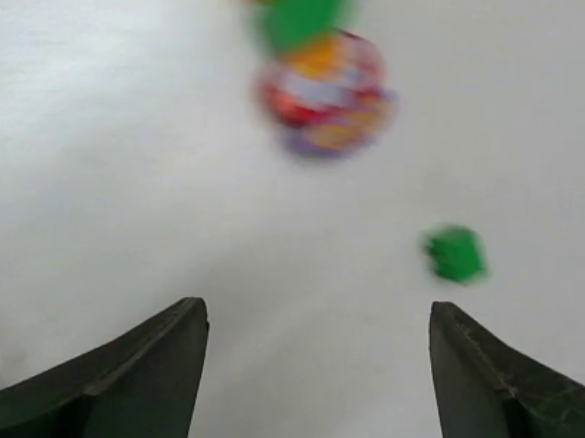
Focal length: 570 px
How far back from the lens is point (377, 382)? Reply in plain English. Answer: Roughly 0.371 metres.
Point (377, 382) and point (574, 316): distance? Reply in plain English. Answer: About 0.169 metres apart.
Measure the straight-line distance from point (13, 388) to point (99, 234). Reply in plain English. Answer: approx 0.237 metres
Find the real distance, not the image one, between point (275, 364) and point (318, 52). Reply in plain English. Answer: About 0.187 metres, straight-line.
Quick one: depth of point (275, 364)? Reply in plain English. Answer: I'd estimate 0.351 metres.
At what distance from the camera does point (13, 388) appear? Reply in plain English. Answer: 0.090 metres, roughly.
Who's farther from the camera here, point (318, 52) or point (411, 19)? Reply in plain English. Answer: Point (411, 19).
